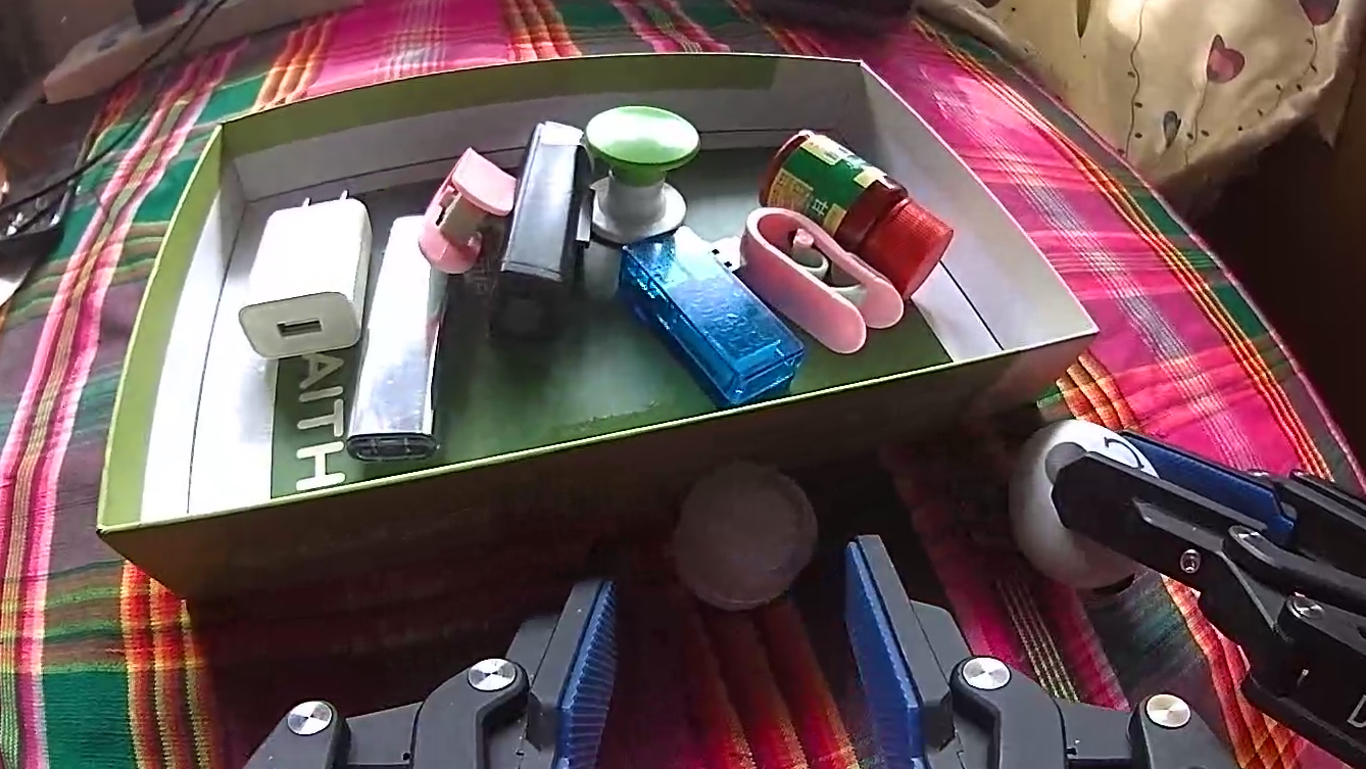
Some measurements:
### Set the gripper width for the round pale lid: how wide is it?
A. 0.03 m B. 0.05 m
A

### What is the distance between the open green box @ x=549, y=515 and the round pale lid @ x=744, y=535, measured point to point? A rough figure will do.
0.04 m

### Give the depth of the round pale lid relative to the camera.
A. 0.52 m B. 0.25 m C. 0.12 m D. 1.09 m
C

